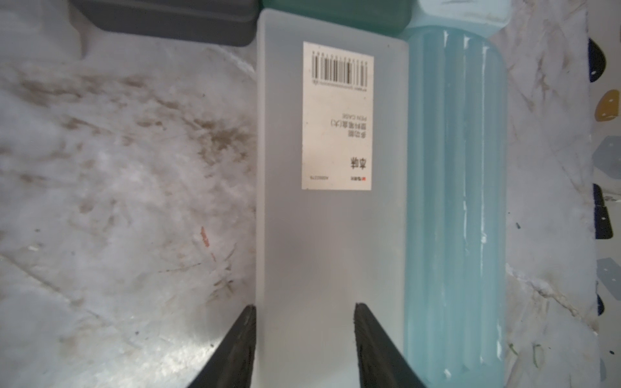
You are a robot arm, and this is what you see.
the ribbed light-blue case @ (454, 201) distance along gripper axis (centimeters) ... 4.4
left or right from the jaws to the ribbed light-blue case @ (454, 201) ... right
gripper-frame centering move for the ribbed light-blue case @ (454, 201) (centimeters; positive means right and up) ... 8.1, 3.0
